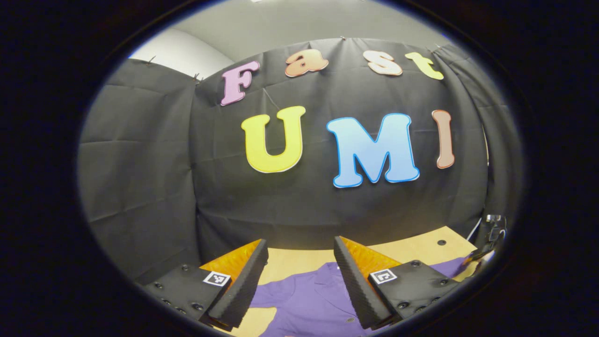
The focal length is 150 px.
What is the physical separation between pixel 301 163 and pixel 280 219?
1.183 ft

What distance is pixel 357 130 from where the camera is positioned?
0.64 metres

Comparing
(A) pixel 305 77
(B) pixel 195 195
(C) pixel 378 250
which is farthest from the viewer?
(B) pixel 195 195

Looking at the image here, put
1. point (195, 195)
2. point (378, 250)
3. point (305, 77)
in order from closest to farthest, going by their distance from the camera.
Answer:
1. point (378, 250)
2. point (305, 77)
3. point (195, 195)

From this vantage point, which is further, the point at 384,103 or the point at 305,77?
the point at 305,77

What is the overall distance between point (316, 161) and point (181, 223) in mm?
1074

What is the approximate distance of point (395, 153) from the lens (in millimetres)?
588

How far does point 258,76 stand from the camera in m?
0.81

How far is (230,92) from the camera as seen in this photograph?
889mm

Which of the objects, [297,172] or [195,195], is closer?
[297,172]

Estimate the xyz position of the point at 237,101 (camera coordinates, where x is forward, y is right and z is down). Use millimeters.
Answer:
(857, -421, -549)

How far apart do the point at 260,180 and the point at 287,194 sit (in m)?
0.17

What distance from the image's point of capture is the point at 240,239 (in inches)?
33.78

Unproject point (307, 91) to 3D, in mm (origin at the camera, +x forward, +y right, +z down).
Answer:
(725, 42, -506)

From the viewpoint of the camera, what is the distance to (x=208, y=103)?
941 millimetres

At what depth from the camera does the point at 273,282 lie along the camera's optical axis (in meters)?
0.46

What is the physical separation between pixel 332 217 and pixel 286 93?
2.653 feet

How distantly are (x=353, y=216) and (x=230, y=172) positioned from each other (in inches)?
29.58

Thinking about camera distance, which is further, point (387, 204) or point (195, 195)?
point (195, 195)

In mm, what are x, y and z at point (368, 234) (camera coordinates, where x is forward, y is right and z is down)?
(655, 353, 367)

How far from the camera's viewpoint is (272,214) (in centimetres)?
78.2

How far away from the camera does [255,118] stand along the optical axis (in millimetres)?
804

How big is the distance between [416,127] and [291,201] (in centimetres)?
77.5
